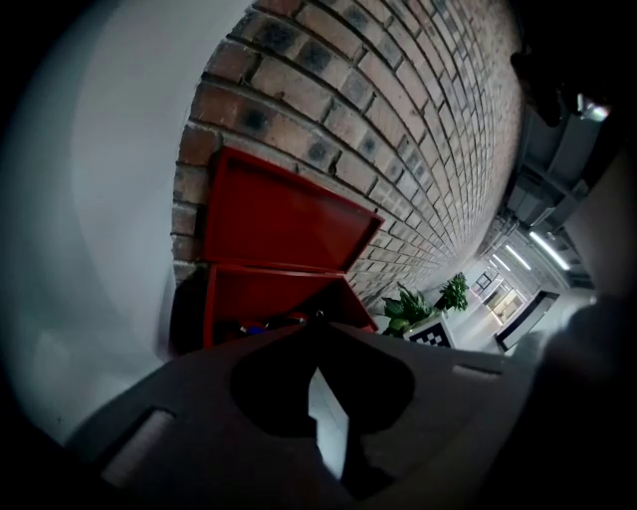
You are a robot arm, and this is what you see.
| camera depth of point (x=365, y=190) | 32 centimeters |
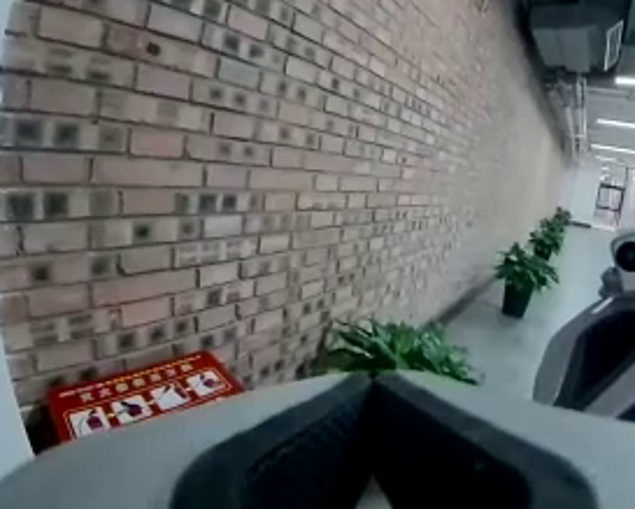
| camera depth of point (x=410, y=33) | 122 centimeters |
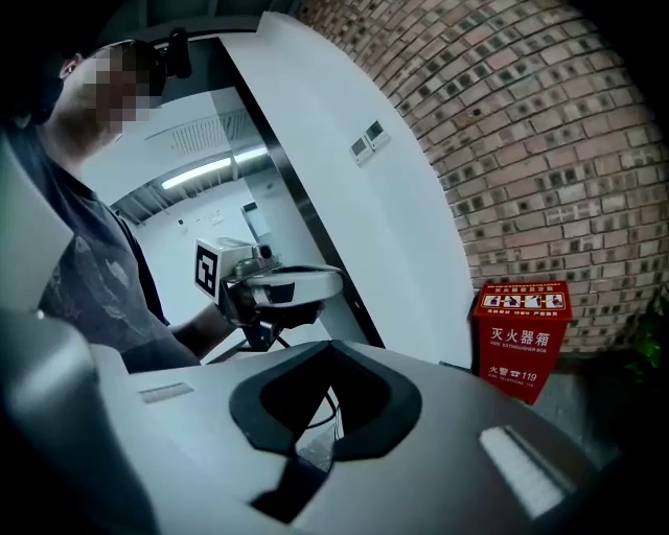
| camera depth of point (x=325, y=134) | 53 centimeters |
